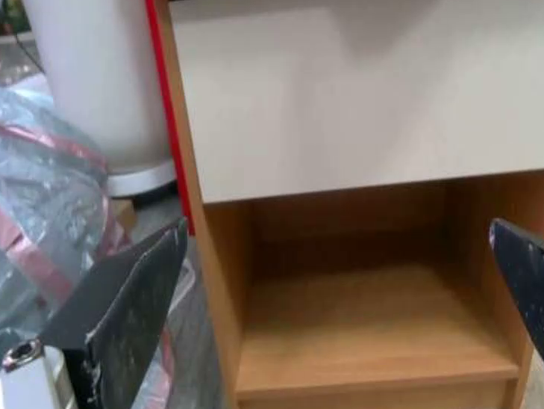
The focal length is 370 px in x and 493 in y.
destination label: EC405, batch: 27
What distance is there between the spot at pixel x=327, y=37 and the spot located at x=379, y=123? Report lengths in cm.
Answer: 8
Work out how much farther the spot at pixel x=314, y=404 lies from the camera than the spot at pixel x=536, y=77 does. Report lengths in cm.
Answer: 18
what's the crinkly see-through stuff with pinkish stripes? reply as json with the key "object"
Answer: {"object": "plastic wrapping or bag"}
At what distance from the camera does the spot located at x=379, y=123 appear? Report lengths in cm.
Answer: 34
Which is nearest the camera out of the spot at pixel x=327, y=37 and the spot at pixel x=136, y=270?
Answer: spot at pixel x=136, y=270
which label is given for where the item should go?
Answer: the destination label is EC405.
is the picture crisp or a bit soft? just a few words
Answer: a bit soft and blurry
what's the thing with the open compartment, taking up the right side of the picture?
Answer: it's a small wooden cabinet with an open shelf.
